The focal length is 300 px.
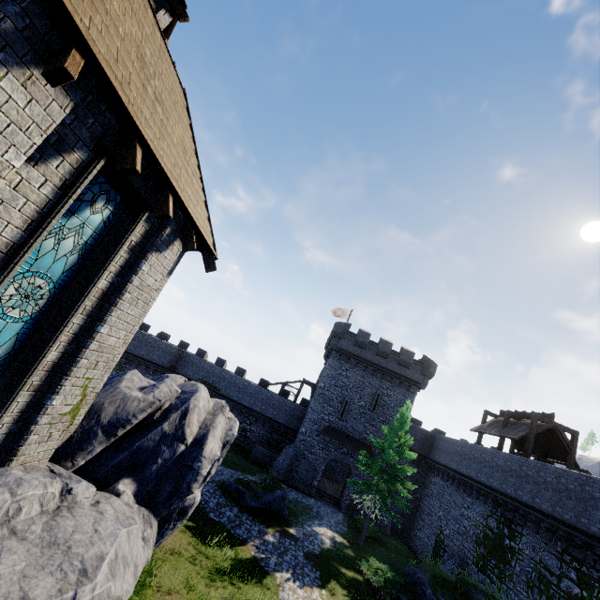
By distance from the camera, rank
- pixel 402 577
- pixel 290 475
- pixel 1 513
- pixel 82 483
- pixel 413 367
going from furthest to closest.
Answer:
1. pixel 413 367
2. pixel 290 475
3. pixel 402 577
4. pixel 82 483
5. pixel 1 513

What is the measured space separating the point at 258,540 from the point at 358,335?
69.5 feet

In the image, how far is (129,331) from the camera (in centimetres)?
682

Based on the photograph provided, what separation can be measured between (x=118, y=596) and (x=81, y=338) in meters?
4.26

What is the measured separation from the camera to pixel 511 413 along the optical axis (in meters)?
24.3

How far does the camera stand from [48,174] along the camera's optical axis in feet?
13.5

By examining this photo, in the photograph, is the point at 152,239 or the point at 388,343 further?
the point at 388,343

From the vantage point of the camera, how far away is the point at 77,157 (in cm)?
438

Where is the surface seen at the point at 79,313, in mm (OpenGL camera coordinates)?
(-4085, -252, -5551)

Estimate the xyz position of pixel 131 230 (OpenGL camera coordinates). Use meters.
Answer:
(-3.26, 1.36, -5.82)

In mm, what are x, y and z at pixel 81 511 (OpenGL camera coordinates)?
(-3925, -3790, -5379)

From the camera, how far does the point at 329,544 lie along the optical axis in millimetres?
19359

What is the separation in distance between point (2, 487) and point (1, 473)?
0.44 metres

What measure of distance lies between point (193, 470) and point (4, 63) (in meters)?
8.72

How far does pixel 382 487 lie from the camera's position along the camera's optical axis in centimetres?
2208

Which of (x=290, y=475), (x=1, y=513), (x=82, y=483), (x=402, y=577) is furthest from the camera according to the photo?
(x=290, y=475)

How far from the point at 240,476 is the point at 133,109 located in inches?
1015

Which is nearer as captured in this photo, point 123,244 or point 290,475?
point 123,244

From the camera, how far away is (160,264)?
22.7ft

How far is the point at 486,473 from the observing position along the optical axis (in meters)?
22.5

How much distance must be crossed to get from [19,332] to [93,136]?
330cm

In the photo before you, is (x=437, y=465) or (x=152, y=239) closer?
(x=152, y=239)

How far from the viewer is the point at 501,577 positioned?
18281 millimetres
